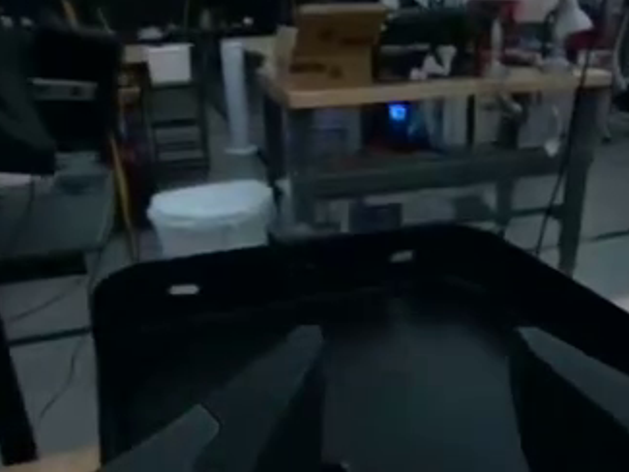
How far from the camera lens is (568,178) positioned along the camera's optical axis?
8.278 feet

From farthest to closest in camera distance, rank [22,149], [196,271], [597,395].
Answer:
[196,271] → [22,149] → [597,395]

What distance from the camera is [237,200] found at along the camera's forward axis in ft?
8.311

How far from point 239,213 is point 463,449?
217.8cm

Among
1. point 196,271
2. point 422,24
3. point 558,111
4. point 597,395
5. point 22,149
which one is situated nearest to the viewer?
point 597,395

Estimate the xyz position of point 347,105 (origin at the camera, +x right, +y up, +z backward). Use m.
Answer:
(0.115, 0.446, -2.154)

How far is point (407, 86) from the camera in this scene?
7.205ft

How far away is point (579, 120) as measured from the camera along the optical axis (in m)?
2.445

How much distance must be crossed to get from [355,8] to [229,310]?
6.108 feet

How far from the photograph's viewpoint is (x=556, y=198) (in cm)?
262.9

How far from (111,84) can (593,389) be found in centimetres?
31.0

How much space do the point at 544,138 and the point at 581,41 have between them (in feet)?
1.354

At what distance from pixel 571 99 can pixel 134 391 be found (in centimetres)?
251.3

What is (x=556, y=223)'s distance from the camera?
9.063ft

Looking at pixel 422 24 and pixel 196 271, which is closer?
pixel 196 271

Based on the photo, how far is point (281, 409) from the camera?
7.5cm

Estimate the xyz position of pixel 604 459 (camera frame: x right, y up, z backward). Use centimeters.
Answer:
(3.4, -2.6, -7.2)

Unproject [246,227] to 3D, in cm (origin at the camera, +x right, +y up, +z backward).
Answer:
(-25.5, 3.3, -243.0)

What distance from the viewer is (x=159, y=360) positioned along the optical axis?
12.90 inches

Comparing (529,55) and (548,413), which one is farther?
(529,55)

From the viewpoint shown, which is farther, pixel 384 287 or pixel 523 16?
pixel 523 16

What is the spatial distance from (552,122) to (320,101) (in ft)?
3.517

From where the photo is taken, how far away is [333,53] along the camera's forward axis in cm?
209.9
